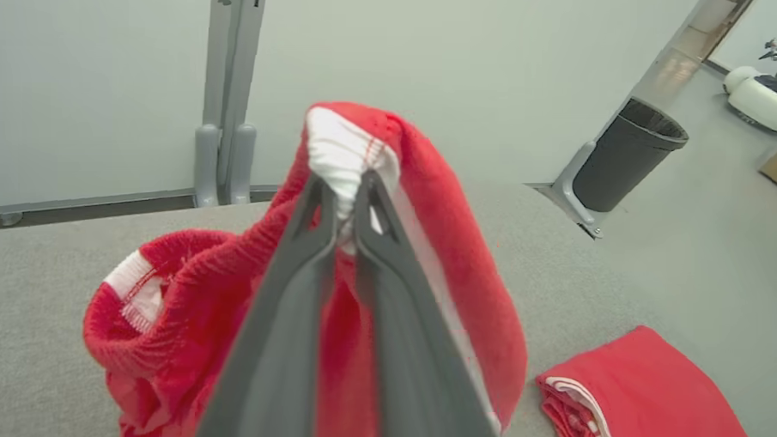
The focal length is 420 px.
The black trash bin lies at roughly 119.2 cm from the camera.
